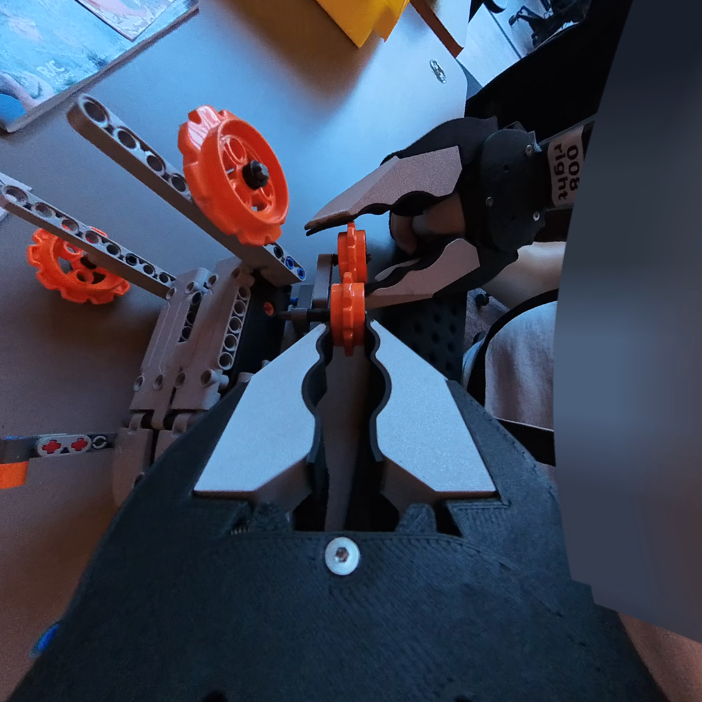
<question>What distance separates the grey model near 197,334 from the long grey beam near 129,140? Answer in cm.</question>
<answer>Roughly 7 centimeters</answer>
<question>Estimate the true distance between the spot at 241,472 and the table near 342,94. Answer in cm.</question>
<answer>Roughly 38 centimeters</answer>
<question>How far off is the yellow bin near 361,15 from whoever took this picture? Answer in cm.</question>
<answer>Roughly 31 centimeters</answer>
<question>How do the table near 342,94 and the grey model near 197,334 compare, which is closer to the camera?</question>
<answer>The grey model</answer>
<question>Guess how far the long grey beam near 129,140 is from the lens. Answer in cm.</question>
<answer>Roughly 10 centimeters</answer>
<question>Which one is more distant from the lens: the spot at 83,242 or the spot at 569,16?</question>
<answer>The spot at 569,16</answer>
